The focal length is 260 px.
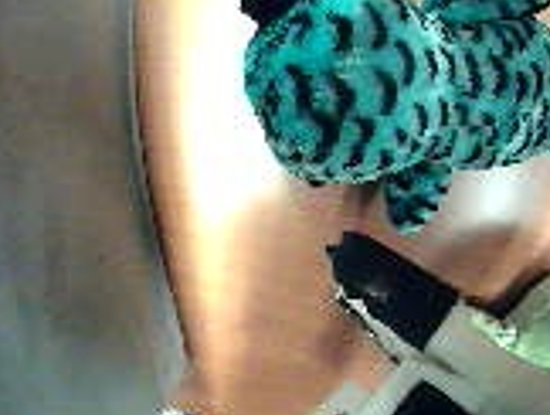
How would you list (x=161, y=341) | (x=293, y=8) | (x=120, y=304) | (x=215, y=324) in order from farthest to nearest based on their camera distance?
(x=215, y=324) > (x=161, y=341) > (x=120, y=304) > (x=293, y=8)

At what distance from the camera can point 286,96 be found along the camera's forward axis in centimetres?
7.0

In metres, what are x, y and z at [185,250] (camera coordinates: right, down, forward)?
(-0.061, 0.028, 0.165)

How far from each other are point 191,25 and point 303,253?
0.502ft

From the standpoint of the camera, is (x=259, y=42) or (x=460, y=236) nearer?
(x=259, y=42)

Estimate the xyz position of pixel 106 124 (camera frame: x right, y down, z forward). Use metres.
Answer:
(-0.090, -0.046, 0.119)

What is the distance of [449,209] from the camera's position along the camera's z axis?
133mm

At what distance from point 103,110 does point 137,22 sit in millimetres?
70

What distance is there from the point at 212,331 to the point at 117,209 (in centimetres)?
11.6

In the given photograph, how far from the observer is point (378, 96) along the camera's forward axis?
6.4 cm

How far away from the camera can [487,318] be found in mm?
125

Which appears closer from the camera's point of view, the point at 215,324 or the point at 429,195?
the point at 429,195

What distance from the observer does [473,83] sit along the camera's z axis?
0.208ft

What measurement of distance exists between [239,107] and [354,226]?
94 millimetres

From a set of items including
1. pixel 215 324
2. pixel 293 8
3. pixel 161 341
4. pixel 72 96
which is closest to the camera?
pixel 293 8

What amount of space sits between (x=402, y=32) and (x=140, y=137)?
150 millimetres

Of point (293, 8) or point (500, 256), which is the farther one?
point (500, 256)

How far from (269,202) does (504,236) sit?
0.16m

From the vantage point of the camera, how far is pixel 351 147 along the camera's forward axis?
73 mm

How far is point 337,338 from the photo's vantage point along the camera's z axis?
6.52 inches

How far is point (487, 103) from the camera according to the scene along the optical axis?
0.210 feet

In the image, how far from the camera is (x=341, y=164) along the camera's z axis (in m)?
0.08

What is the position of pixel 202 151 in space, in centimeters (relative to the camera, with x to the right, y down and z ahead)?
(-4.3, -3.3, 14.7)
